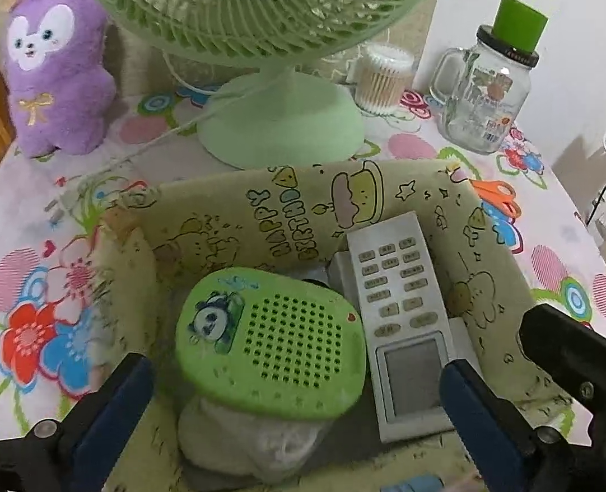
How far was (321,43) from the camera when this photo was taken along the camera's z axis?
0.649ft

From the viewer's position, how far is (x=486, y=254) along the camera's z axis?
0.552ft

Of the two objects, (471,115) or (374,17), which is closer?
(374,17)

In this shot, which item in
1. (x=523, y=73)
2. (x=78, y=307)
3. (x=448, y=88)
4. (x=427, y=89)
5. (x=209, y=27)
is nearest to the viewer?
(x=209, y=27)

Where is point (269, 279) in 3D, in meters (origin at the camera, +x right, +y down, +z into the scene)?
(-0.017, 0.017, 0.178)

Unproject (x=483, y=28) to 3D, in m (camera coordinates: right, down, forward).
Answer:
(0.190, -0.229, 0.272)

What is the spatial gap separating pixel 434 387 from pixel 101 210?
29.1 centimetres

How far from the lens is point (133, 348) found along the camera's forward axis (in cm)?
13.4

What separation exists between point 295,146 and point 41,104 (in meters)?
0.267

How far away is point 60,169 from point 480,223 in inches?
15.10

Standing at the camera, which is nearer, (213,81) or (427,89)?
(213,81)

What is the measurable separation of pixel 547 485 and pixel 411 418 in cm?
10.5

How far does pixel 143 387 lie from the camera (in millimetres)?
96

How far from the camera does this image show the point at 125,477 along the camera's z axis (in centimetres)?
8.8

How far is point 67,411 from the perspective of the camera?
17.2 cm

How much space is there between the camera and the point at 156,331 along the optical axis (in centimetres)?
17.2

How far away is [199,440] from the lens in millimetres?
158
